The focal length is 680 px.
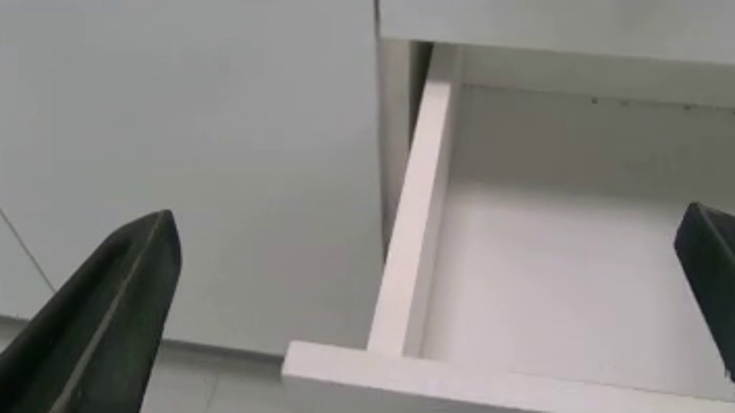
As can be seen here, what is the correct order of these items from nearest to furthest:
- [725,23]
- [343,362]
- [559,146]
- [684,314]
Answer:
[343,362], [725,23], [684,314], [559,146]

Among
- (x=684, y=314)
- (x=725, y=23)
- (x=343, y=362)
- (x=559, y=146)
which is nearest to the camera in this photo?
(x=343, y=362)

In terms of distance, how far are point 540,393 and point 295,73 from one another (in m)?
0.307

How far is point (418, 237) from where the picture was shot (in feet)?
1.224

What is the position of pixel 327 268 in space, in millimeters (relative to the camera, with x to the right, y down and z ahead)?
(-39, 59, 644)

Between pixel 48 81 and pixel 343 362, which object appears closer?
pixel 343 362

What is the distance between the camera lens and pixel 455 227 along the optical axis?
565 mm

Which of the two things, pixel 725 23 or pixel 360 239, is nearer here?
pixel 725 23

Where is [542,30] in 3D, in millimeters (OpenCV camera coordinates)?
(108, -109, 431)

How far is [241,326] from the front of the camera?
2.448 feet

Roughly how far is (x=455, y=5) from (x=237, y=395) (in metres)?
0.600

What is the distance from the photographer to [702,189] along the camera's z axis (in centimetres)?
59.1

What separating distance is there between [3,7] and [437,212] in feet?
1.095

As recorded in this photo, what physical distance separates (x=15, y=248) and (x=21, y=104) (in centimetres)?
21.7

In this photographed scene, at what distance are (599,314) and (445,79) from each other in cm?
20.7

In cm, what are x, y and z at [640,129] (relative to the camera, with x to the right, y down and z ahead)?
(25.6, -7.2, 64.2)

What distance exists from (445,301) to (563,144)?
215 mm

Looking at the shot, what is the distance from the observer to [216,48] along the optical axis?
19.05 inches

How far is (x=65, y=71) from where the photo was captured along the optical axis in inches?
20.52

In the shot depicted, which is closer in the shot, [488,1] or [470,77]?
[488,1]

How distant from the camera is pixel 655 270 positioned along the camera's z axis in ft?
1.745

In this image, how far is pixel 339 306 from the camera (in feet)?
2.252

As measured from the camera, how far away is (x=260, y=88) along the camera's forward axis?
1.646 ft
